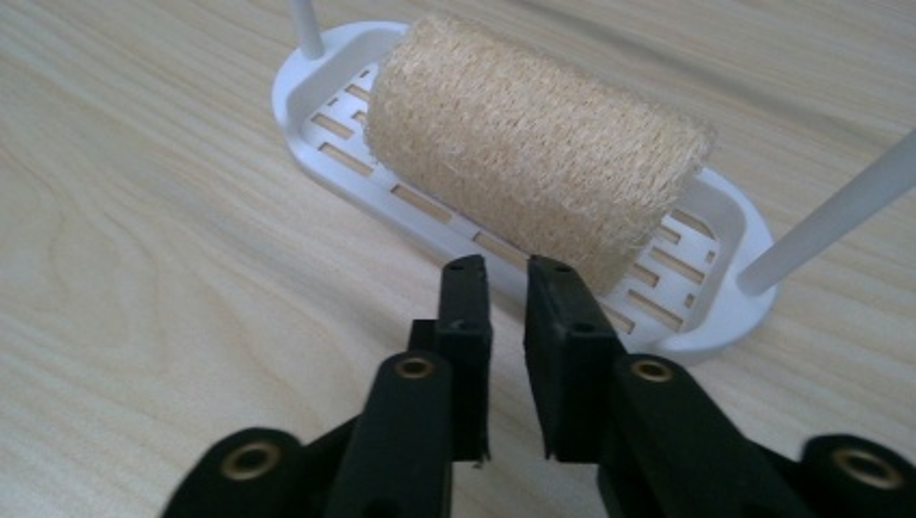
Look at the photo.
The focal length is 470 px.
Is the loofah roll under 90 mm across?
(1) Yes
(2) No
1
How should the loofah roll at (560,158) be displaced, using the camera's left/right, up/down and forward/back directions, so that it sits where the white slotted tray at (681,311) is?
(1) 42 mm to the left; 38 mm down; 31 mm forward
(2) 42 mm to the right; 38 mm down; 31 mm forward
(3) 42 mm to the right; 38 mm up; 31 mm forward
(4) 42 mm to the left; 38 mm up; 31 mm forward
2
